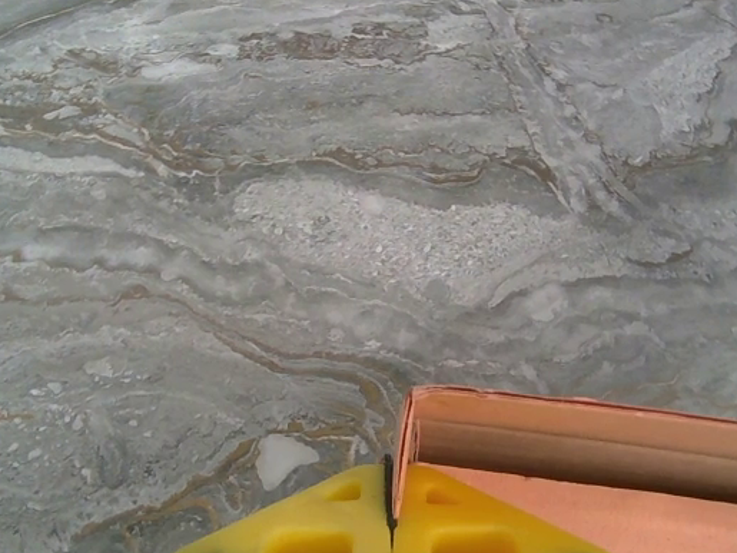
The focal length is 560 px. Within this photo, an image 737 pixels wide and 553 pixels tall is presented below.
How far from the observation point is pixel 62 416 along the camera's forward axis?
19.7 centimetres

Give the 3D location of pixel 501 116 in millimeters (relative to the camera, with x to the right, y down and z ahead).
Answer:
(76, -91, 321)

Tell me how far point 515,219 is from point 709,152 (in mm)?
146

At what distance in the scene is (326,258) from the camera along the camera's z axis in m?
0.249

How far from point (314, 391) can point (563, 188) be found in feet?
0.566

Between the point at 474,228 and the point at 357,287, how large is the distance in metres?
0.068

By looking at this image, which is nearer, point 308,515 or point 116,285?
point 308,515

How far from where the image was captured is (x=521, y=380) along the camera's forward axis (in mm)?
227

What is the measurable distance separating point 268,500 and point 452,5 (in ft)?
1.100

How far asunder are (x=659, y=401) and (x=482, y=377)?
76 mm

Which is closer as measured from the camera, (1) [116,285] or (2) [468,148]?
(1) [116,285]

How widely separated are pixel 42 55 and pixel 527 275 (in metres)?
0.275

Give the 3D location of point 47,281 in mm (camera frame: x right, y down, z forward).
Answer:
(-128, 2, 226)

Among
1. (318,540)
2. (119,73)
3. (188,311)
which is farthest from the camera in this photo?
(119,73)

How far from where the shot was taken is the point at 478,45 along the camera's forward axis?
0.359m

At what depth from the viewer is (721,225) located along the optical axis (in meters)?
0.294

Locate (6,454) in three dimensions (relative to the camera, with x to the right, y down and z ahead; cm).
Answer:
(-12.1, 6.0, 18.7)

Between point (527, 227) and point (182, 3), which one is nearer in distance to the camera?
point (527, 227)

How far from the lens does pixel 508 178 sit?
0.293m

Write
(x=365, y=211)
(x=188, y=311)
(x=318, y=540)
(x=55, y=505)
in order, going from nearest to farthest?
(x=318, y=540)
(x=55, y=505)
(x=188, y=311)
(x=365, y=211)

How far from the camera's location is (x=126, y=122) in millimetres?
281

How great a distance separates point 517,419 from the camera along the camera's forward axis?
0.357 ft

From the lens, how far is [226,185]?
26.6 centimetres
